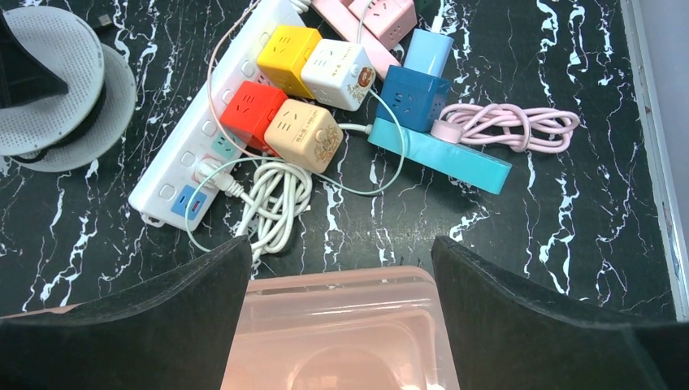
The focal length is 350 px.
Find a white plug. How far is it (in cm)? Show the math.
Location: (338, 72)
Endpoints: (310, 56), (368, 90)
Apparent size = √((368 − 310)² + (90 − 56)²) = 67 px
True size ≈ 7.5 cm
Depth = focal length × true size ÷ apparent size = 350 × 7.5 ÷ 67 = 39.2 cm
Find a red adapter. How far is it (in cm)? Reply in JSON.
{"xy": [257, 101], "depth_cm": 38.4}
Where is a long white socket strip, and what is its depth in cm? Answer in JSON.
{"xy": [166, 186], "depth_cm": 37.6}
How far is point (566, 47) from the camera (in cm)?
47.8
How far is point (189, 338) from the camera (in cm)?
9.1
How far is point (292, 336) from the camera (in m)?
0.208
